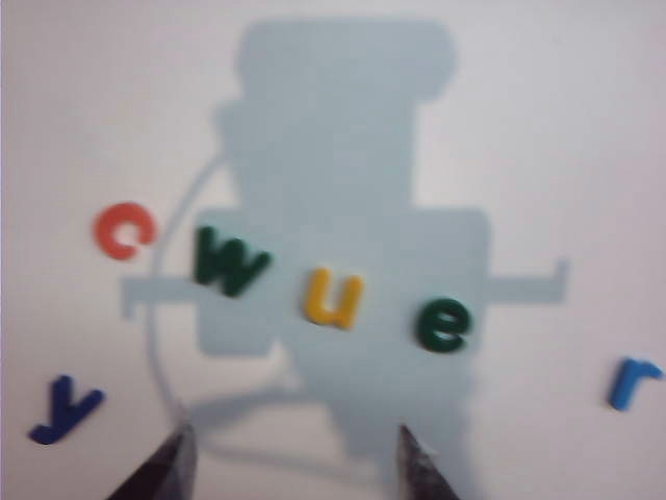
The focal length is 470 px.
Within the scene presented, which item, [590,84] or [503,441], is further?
[503,441]

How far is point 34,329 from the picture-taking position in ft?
0.681

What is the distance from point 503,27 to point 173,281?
0.171m

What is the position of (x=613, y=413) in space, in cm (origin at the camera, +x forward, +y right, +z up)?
(21.4, 12.4, -7.4)

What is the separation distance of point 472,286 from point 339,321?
60 mm

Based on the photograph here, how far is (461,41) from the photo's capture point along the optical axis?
19.0 centimetres

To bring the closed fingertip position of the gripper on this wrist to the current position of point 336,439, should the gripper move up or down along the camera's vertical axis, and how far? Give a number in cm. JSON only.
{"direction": "down", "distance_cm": 4.9}

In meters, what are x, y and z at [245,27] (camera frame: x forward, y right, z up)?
(0.189, -0.037, 0.088)

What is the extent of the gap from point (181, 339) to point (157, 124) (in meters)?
0.092

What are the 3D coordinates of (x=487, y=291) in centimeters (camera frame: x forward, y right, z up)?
(20.5, 6.4, -1.8)

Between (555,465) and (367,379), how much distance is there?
0.096 meters

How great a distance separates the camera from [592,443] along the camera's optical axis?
0.217 meters

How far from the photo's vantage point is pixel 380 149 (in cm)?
19.6

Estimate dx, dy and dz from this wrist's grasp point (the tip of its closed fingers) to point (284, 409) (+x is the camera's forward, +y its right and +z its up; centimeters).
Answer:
(11.8, -1.6, -3.5)

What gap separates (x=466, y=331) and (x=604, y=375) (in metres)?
0.067

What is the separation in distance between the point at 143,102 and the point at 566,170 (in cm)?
17.6

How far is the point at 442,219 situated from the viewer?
20.0 centimetres

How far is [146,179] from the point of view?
7.79 inches

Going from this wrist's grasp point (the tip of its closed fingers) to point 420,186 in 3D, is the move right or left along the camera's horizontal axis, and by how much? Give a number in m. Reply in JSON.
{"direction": "right", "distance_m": 0.043}

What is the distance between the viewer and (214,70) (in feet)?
0.628

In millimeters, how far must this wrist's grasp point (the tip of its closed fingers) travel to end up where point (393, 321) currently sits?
116

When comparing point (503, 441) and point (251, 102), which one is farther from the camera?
point (503, 441)

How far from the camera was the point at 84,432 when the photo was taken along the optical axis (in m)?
0.215

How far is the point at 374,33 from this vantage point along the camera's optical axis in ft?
0.622
